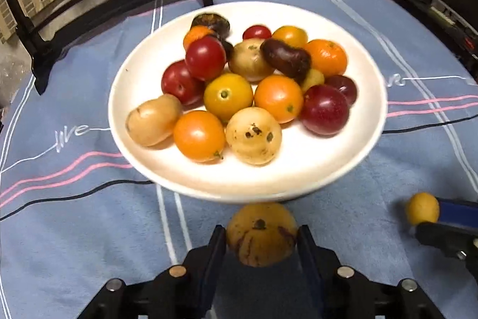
Between the white plate and the large yellow fruit at [261, 234], the object deeper in the scene is the white plate.
In the real scene, the large yellow fruit at [261, 234] and the white plate at [364, 148] are separated by 9.3 cm, point to point.
A gripper closing on the large yellow fruit at [261, 234] needs an opening of about 3.9 cm.
Checking the small yellow fruit at [421, 208] against the round worktop, the one with less depth is the small yellow fruit.
